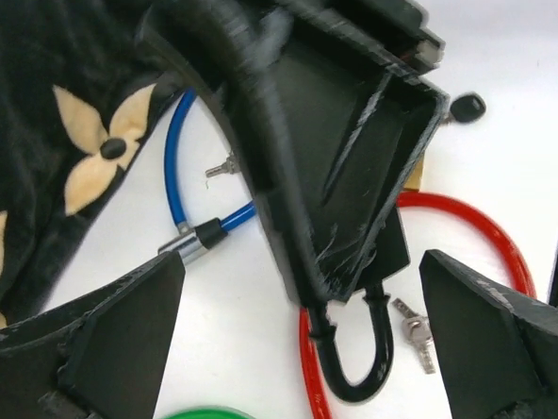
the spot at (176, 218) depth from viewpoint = 38.4 centimeters
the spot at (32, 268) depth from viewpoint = 39.7 centimeters
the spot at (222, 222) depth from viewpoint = 36.6 centimeters
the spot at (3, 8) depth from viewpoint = 35.5 centimeters
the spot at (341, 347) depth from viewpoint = 30.7 centimeters
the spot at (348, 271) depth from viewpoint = 14.2 centimeters
